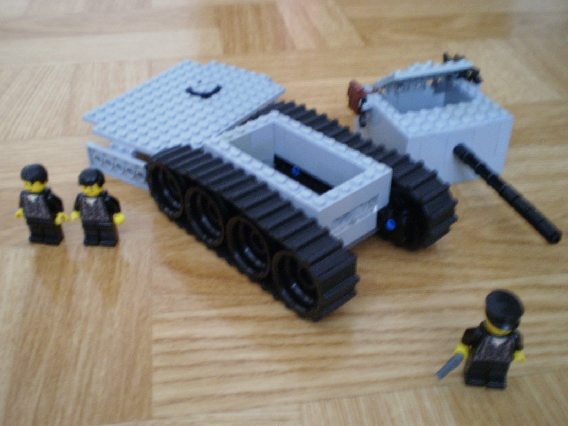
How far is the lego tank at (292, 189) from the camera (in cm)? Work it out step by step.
Edges: (88, 111), (349, 299)
Actual size ≈ 17.7 cm
Apparent size = √((349 - 88)² + (299 - 111)²) = 322 px
Focal length ≈ 690 px
Distance = focal length · actual size / apparent size = 690 · 17.7 / 322 = 37.9 cm
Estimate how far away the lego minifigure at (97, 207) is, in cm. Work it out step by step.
Edges: (79, 174), (116, 243)
Actual size ≈ 3.8 cm
Apparent size = √((116 - 79)² + (243 - 174)²) = 78 px
Distance = focal length · actual size / apparent size = 690 · 3.8 / 78 = 33.6 cm
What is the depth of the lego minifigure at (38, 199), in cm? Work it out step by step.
Edges: (21, 169), (59, 244)
Actual size ≈ 4.1 cm
Apparent size = √((59 - 21)² + (244 - 169)²) = 84 px
Distance = focal length · actual size / apparent size = 690 · 4.1 / 84 = 33.7 cm
